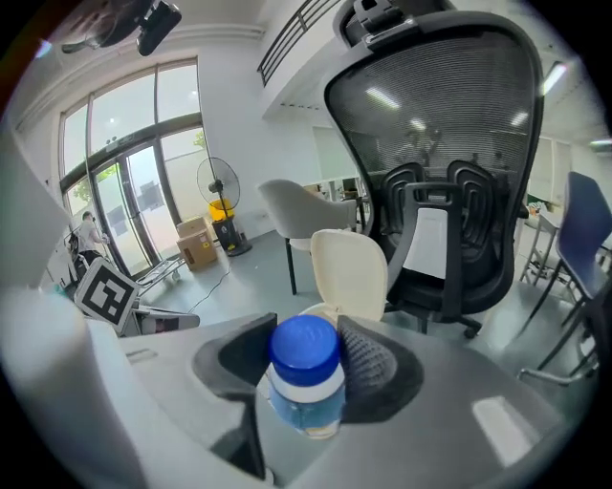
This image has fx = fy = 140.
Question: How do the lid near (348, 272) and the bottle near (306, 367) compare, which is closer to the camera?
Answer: bottle

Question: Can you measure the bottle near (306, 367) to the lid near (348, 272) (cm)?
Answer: 24.8

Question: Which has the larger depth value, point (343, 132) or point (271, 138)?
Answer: point (271, 138)

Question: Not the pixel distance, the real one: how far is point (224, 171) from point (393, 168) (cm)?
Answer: 238.8

